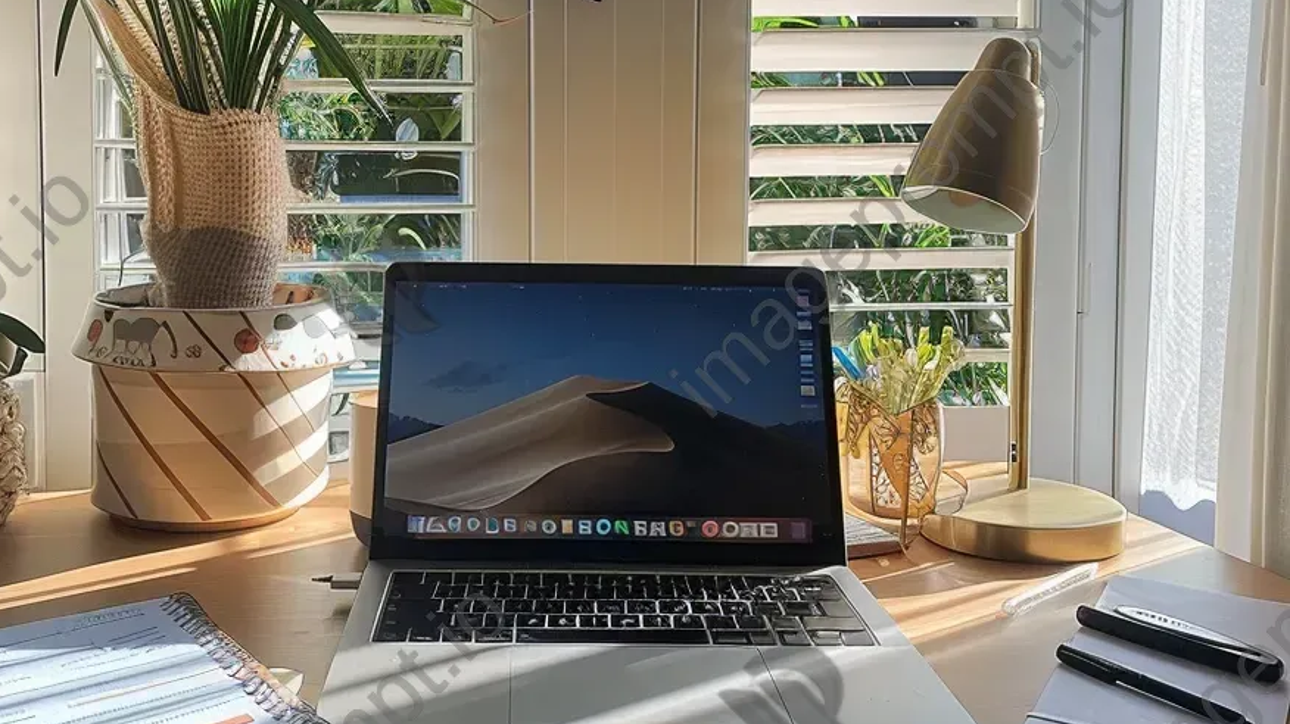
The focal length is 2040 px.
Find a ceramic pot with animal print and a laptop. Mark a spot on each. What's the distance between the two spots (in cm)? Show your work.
Ceramic pot with animal print: pixel (211, 406), depth ≈ 116.9 cm
Laptop: pixel (617, 521), depth ≈ 111.2 cm
Gap across the image ≈ 23.8 cm
Depth gap = 116.9 − 111.2 = 5.7 cm
Total distance = √(gap across the image² + depth gap²) = √(23.8² + 5.7²) = 24.5 cm
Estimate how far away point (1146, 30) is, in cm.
140.5
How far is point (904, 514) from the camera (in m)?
1.192
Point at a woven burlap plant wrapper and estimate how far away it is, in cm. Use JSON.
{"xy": [206, 187], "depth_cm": 118.7}
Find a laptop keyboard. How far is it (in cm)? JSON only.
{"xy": [617, 611], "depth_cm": 104.3}
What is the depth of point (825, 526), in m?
1.113
